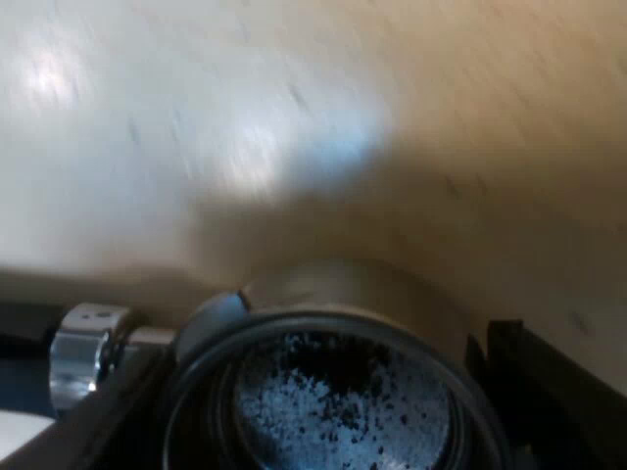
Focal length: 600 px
- Distance of pixel 534,164 relative to pixel 41,172? I need it in centimetres. A rough figure will do.
= 11
- whether pixel 4,424 is farther from the viewer than pixel 540,71
= yes
- how far between pixel 545,185 and pixel 4,424
I need it in centimetres. A rough figure will do.
= 15
- how far between pixel 540,71 and pixel 15,295
I need it in centimetres. A rough figure will do.
= 13
- Estimate the distance from the camera to pixel 534,164. I need it in centimetres. A rough figure will do.
= 12
- Of pixel 15,295 and pixel 478,50, which one is farther from the camera?
= pixel 15,295
- Camera-to-pixel 41,172 range? I need it in centimetres. A rough figure will do.
= 14
- Camera distance of pixel 545,185? I need it in centimetres. A rough figure will do.
= 12
